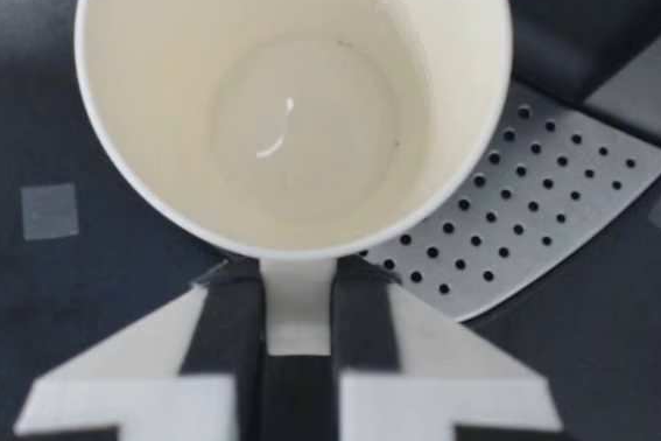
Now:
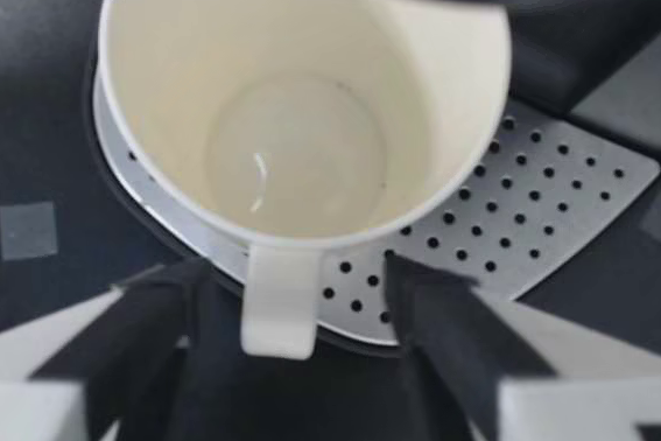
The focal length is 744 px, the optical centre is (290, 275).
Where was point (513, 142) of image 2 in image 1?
[528, 131]
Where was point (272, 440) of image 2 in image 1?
[286, 419]
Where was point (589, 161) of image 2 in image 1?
[601, 151]
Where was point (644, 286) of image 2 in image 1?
[652, 275]
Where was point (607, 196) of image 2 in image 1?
[619, 185]
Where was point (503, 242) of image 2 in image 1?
[516, 228]
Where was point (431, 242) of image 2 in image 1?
[447, 227]
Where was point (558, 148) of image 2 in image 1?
[572, 138]
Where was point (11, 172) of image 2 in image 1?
[33, 153]
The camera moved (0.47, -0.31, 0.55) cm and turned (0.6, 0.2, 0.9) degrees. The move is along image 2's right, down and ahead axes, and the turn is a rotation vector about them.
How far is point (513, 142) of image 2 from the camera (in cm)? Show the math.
Same point in image 1: (528, 131)
Lens distortion: small
With the camera's turn undone = (528, 131) rotated by (-0.6, -0.2, -0.9) degrees = (522, 136)
Disparity in x = 522 - 513 = 9 px, too small to triangulate
Depth by eye: about 22.9 cm
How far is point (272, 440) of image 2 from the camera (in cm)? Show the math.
Same point in image 1: (286, 419)
Lens distortion: small
With the camera's turn undone = (286, 419) rotated by (-0.6, -0.2, -0.9) degrees = (286, 427)
Disparity in x = 286 - 272 = 14 px
Pixels from centre = 286 - 290 = -4 px
Depth = (focal length * move right - pixels from centre * move ahead) / disparity = (744 * 0.47 - (-4) * 0.55) / 14 = (349.68 - (-2.2)) / 14 = 351.88 / 14 = 25.1 cm
